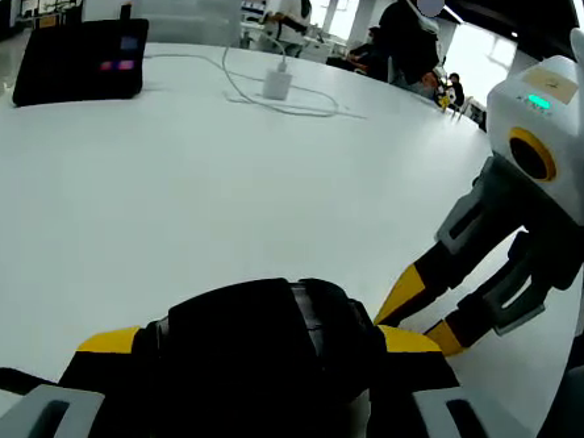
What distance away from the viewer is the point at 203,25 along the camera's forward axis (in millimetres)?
848

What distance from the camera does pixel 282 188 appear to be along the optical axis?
0.910 feet

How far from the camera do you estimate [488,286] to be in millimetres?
121

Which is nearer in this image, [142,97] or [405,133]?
[142,97]

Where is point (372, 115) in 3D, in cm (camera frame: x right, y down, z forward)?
(19.6, -24.3, 61.1)

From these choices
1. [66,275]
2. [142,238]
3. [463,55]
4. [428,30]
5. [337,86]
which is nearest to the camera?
[66,275]

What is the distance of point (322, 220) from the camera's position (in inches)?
10.15

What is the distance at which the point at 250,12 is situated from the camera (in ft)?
14.068

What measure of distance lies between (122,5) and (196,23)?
160.93 inches

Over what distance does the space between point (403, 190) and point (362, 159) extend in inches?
2.93

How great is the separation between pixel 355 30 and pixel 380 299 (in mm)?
6574

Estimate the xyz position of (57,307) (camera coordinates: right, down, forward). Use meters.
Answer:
(-0.141, 0.058, 0.119)

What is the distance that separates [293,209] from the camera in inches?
10.12

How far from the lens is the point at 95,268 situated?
15.0 centimetres

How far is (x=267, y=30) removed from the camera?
241.3 centimetres

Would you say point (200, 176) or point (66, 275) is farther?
point (200, 176)

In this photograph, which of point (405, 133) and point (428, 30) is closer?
point (405, 133)

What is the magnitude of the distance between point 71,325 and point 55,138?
0.806 feet

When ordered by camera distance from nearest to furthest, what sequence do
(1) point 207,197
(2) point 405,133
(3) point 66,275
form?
(3) point 66,275 → (1) point 207,197 → (2) point 405,133

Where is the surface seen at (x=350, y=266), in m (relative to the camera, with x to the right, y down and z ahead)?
(0.048, 0.039, 0.224)

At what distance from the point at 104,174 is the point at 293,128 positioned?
0.912ft

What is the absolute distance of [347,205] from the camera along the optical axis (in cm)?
28.7

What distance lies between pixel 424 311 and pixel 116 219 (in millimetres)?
259
